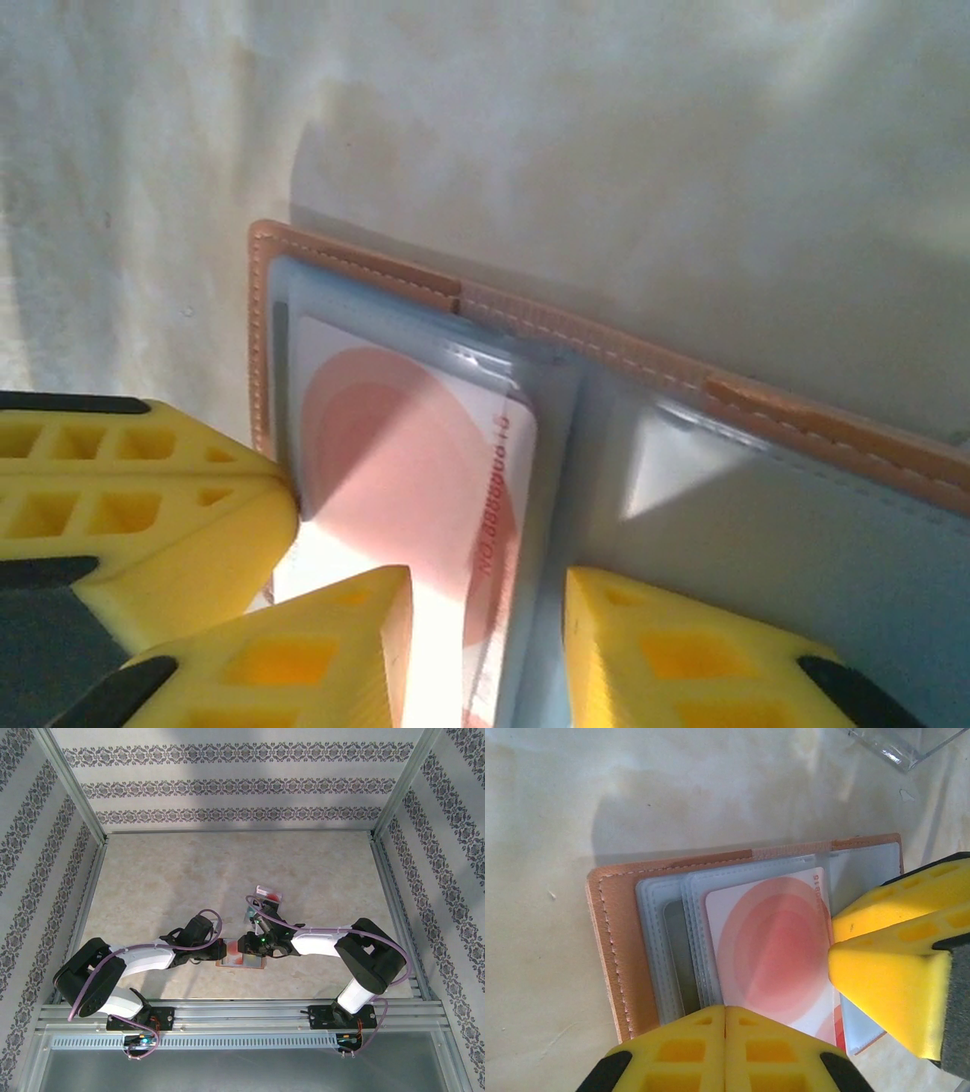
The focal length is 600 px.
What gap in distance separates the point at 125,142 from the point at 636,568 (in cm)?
18.5

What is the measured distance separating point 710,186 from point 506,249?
3.3 centimetres

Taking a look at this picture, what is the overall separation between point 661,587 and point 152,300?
0.173m

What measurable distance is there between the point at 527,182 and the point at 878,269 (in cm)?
4.8

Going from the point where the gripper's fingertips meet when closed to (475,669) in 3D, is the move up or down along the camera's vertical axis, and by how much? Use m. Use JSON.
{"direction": "down", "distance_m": 0.018}

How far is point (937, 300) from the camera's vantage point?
0.198ft

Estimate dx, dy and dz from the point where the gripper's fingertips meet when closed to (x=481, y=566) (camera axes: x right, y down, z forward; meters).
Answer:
(-0.001, -0.002, 0.007)

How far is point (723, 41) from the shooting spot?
6.8cm

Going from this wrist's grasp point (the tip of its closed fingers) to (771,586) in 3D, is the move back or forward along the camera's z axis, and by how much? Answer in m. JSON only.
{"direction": "back", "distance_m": 0.017}

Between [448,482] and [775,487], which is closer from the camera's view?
[775,487]

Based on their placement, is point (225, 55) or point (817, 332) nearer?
point (817, 332)

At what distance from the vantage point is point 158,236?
0.573 feet

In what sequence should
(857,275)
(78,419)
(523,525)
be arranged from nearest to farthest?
(857,275)
(523,525)
(78,419)

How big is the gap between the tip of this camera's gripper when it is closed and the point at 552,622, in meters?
0.014

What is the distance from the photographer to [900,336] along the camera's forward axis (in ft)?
0.206

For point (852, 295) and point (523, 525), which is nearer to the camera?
point (852, 295)

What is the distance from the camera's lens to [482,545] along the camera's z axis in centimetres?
9.9

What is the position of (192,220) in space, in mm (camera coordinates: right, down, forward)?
(-78, -40, 159)

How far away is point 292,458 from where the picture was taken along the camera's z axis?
130 millimetres

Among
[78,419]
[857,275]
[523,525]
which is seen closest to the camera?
[857,275]

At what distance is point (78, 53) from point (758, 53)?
0.209 metres

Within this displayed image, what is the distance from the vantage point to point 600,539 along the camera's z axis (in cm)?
9.2

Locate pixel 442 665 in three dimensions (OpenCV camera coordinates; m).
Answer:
(-0.008, 0.055, 0.112)

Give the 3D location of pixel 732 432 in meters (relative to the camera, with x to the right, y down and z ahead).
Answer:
(0.032, 0.008, 0.077)

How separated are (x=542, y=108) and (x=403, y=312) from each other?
39 millimetres

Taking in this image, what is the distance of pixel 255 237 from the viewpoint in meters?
0.138

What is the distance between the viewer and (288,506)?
12.3 centimetres
